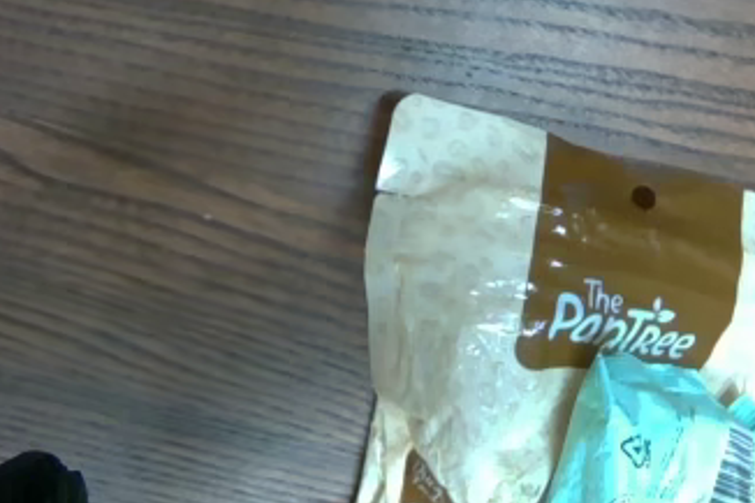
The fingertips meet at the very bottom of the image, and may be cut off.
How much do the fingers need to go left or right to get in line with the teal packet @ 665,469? 6.1 cm to the right
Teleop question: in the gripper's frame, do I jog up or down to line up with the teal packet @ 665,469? down
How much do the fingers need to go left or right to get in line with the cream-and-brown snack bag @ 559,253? 3.2 cm to the right
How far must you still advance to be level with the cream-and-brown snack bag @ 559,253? 10.7 cm
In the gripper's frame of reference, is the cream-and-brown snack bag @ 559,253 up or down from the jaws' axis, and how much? 2.1 cm down
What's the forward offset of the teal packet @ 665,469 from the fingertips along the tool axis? 8.2 cm
